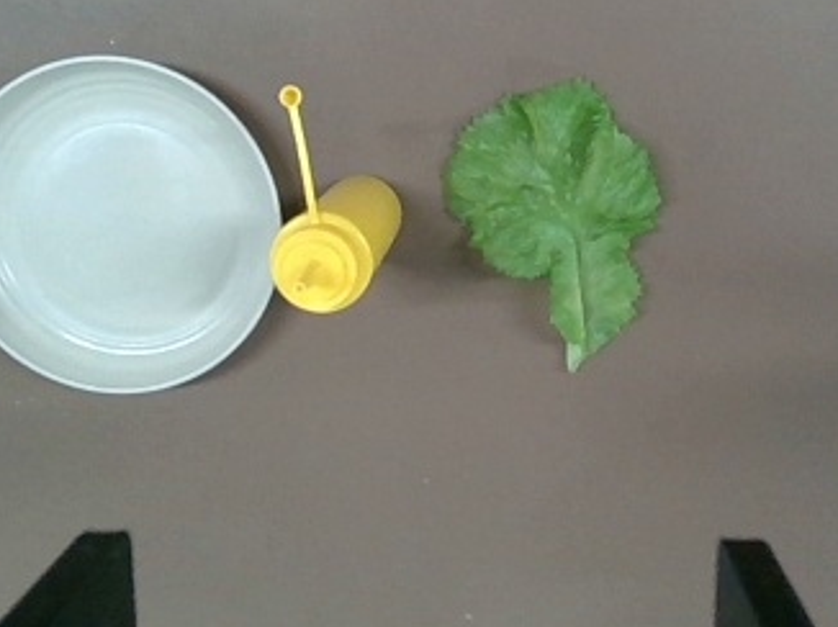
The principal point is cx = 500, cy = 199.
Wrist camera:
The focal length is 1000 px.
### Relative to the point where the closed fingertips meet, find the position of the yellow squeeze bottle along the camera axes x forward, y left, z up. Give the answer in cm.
(27.9, 6.5, 3.8)

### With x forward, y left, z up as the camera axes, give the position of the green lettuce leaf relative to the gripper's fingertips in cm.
(40.9, -4.2, 6.3)

